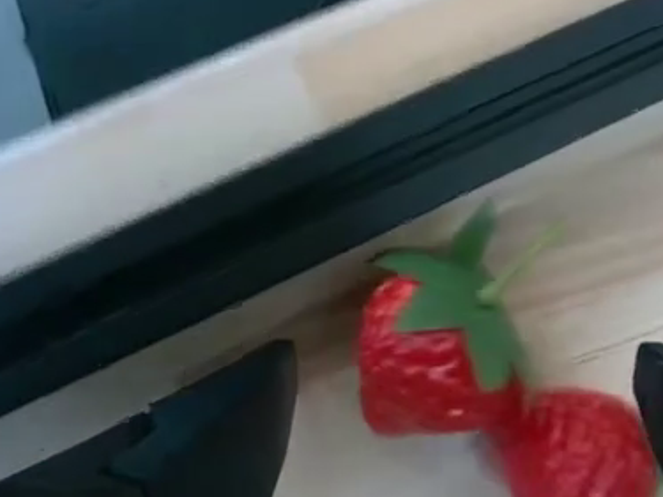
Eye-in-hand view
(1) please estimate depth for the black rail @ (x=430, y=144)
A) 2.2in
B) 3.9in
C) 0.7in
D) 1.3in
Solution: B
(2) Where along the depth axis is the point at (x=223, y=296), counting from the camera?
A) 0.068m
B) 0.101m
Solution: B
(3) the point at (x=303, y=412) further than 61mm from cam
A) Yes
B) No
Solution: A
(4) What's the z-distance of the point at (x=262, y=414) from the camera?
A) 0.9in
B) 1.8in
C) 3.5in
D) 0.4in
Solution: C
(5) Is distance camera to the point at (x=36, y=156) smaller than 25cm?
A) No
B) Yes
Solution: B
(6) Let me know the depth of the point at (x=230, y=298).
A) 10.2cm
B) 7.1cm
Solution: A
